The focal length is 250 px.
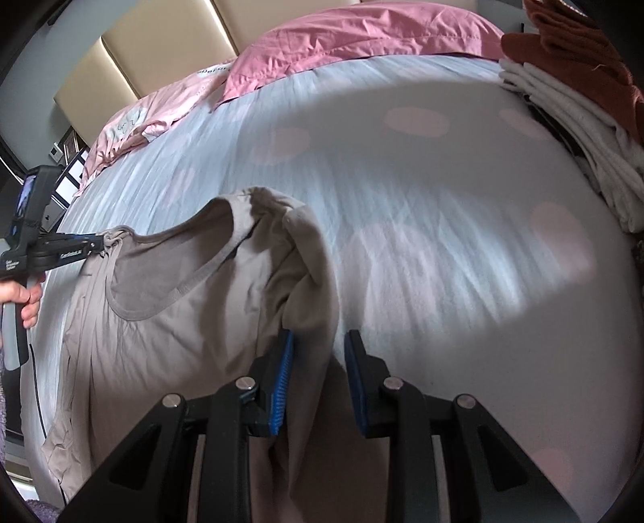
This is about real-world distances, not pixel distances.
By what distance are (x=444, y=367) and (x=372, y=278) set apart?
6.7 centimetres

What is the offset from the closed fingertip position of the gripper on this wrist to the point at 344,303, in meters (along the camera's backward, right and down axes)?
(-0.013, 0.014, -0.017)

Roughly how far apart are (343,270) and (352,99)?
0.802ft

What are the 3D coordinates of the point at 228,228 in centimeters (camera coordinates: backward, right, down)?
(-18.6, -7.2, -3.3)

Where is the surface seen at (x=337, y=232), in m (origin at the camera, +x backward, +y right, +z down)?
(-0.167, 0.013, -0.026)

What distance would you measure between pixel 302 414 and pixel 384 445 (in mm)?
46

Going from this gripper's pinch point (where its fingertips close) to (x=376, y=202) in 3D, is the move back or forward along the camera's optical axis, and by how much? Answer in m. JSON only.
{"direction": "forward", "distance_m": 0.041}

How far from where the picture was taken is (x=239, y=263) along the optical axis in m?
0.158

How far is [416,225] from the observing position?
15.3 cm

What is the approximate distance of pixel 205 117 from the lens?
0.393 metres

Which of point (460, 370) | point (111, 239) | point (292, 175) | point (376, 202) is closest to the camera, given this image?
point (460, 370)

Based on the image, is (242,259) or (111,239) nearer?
(242,259)

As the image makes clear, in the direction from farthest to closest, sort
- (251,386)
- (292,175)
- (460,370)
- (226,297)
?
(292,175) > (226,297) > (460,370) > (251,386)

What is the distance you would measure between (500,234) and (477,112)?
0.603 feet

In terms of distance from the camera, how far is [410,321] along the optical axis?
12.7 centimetres

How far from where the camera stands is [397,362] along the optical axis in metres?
0.119

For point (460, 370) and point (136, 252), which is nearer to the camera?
point (460, 370)

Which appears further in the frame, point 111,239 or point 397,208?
point 111,239

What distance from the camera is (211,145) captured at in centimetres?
30.0

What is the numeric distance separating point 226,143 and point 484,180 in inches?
12.00

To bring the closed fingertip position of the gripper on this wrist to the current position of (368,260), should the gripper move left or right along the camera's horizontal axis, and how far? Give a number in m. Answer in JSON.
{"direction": "right", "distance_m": 0.030}

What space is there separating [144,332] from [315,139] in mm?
248

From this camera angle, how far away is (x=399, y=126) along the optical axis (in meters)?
0.210

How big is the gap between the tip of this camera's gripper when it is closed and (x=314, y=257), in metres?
0.045

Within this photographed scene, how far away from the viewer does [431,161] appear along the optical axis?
0.177 meters

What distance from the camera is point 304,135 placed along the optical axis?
9.43 inches

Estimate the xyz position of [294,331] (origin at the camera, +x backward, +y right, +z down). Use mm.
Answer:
(-127, -12, 32)
